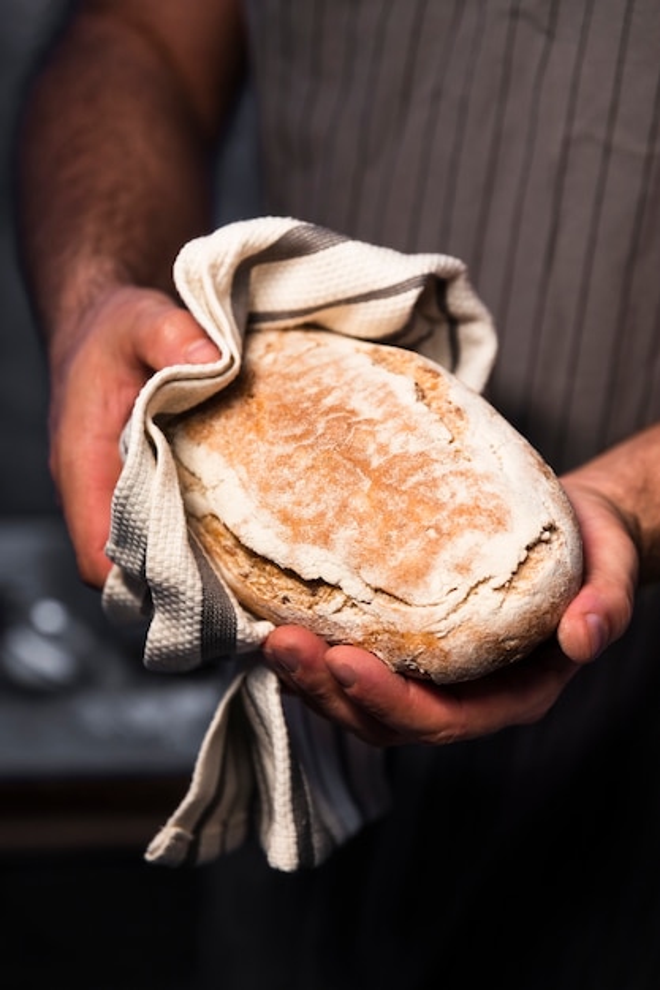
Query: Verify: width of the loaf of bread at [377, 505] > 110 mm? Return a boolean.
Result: True
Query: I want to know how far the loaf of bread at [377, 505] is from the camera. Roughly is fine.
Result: About 878 mm
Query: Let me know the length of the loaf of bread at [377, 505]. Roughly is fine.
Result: About 226 mm
